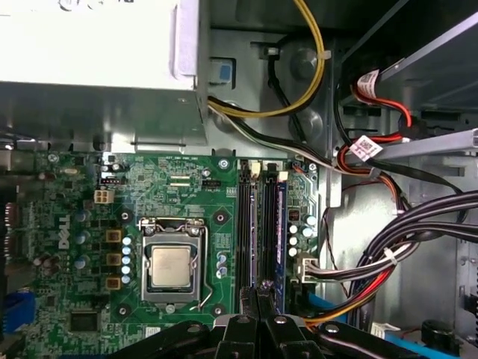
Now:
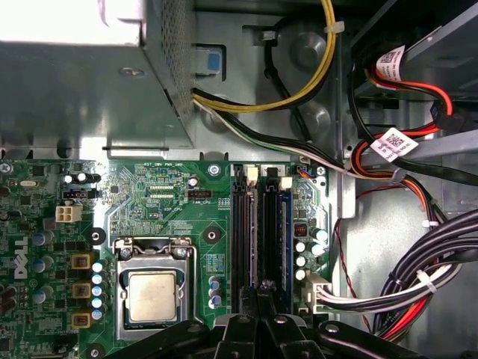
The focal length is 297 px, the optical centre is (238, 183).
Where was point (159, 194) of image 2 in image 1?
[177, 182]
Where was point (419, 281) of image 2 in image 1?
[385, 256]
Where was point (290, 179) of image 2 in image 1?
[286, 173]
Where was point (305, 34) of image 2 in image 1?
[303, 50]
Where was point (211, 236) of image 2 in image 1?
[220, 218]
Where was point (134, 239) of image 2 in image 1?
[156, 219]
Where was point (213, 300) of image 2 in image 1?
[221, 271]
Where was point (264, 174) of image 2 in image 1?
[265, 168]
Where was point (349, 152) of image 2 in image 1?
[336, 152]
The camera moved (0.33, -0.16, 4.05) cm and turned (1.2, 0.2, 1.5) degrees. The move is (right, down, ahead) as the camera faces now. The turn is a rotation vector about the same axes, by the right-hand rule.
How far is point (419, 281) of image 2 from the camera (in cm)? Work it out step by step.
Same point in image 1: (385, 256)
Lens distortion: small
With the camera's turn undone = (385, 256) rotated by (-1.2, -0.2, -1.5) degrees = (386, 259)
Parallax in x = 386 - 419 = -33 px
Pixels from centre = 386 - 238 = 148 px
Depth = (focal length * move right - pixels from centre * move ahead) / parallax = (297 * 0.33 - 148 * 4.05) / (-33) = (98.01 - 599.4) / (-33) = -501.39 / (-33) = 15.2 cm
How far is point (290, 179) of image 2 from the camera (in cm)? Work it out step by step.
Same point in image 1: (286, 173)
Lens distortion: small
With the camera's turn undone = (286, 173) rotated by (-1.2, -0.2, -1.5) degrees = (285, 178)
Parallax in x = 285 - 290 = -5 px, too small to triangulate
Depth by eye: about 18.2 cm
